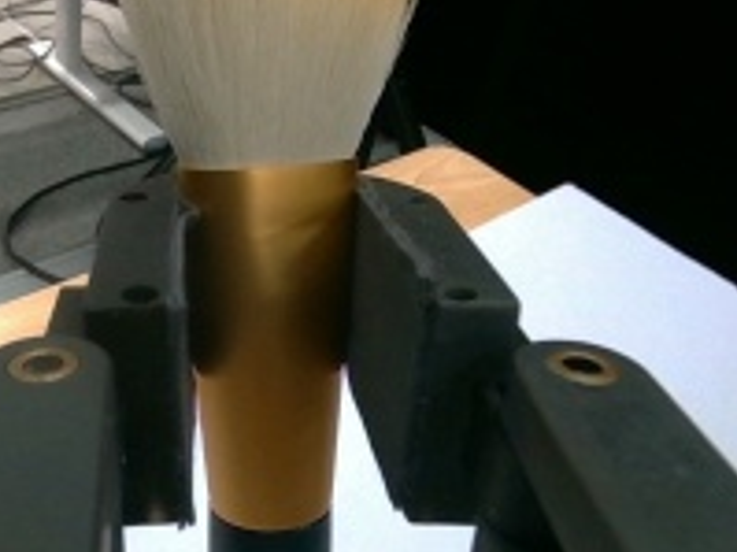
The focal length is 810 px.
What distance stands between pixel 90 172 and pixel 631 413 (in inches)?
65.21

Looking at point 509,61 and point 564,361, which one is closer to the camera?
point 564,361

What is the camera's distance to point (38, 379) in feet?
0.234

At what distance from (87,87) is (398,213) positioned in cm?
185.5

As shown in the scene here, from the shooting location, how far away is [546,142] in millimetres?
1251

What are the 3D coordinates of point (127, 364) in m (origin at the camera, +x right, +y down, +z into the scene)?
(-0.025, 0.009, 0.081)

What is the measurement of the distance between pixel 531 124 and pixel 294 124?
1.219 meters

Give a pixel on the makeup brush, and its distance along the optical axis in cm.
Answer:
(264,250), 10.3 cm

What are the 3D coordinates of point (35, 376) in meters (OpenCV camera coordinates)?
(-0.033, 0.010, 0.075)

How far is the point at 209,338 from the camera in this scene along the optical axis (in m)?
0.105

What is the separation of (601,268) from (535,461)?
1.476 ft

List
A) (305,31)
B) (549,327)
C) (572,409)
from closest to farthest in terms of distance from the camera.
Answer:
1. (572,409)
2. (305,31)
3. (549,327)

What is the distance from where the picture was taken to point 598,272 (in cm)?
50.4

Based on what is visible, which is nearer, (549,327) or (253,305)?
(253,305)

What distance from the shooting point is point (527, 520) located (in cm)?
8.2

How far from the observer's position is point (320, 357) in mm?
109

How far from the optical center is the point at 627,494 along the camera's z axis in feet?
0.220

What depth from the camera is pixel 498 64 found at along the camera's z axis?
1317 millimetres
